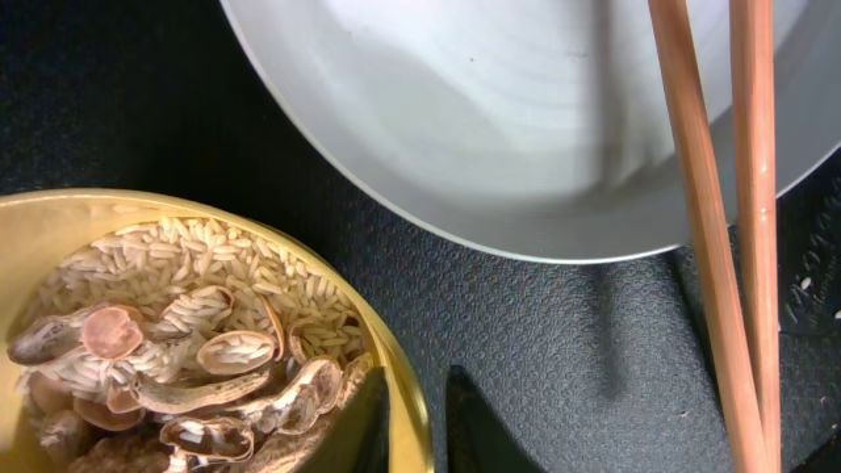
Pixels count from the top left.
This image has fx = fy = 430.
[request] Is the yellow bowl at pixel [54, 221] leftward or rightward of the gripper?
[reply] Left
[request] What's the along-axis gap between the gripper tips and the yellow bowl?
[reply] 0.8 inches
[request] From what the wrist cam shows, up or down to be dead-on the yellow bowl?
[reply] Up
